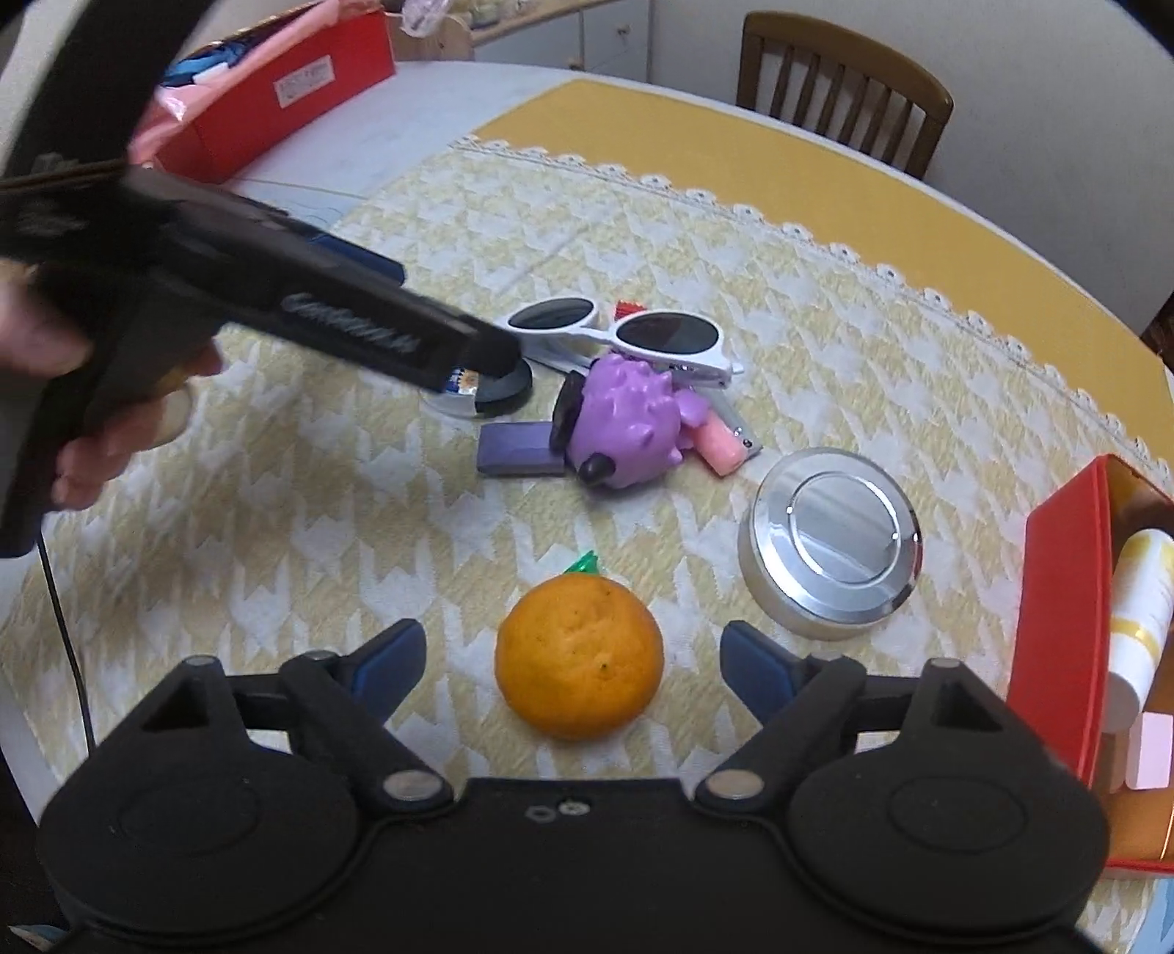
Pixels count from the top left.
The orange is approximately 50 mm in width.
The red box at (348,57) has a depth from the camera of 424 mm.
